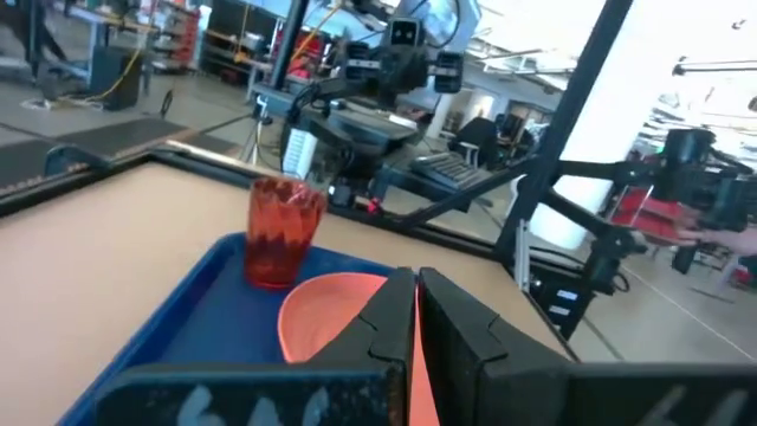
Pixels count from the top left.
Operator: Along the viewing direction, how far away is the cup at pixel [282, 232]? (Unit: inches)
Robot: 19.2 inches.
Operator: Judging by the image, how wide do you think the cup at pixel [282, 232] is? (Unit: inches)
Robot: 3.3 inches.
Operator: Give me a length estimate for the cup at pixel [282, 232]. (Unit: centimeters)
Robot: 15.1 centimeters.
